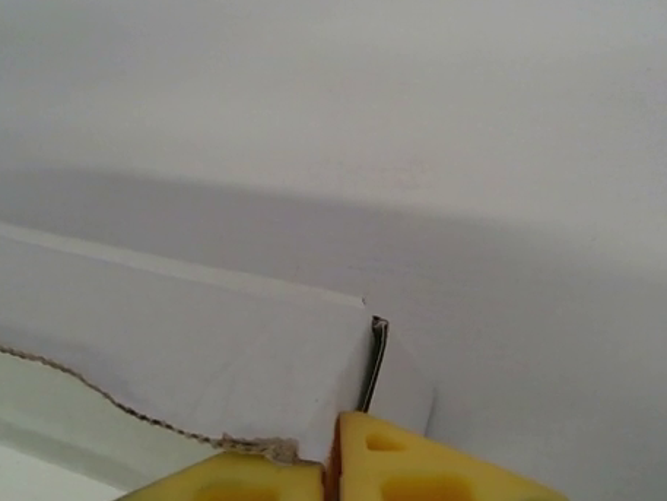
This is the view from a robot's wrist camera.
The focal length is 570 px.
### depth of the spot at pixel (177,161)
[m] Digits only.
0.259

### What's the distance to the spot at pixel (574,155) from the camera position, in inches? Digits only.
8.6

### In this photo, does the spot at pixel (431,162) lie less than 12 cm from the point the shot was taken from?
No

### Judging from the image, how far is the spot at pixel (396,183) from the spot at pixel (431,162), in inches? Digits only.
0.6

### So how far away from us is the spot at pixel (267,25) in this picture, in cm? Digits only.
28.3

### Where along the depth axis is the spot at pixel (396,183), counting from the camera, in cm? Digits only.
23.0

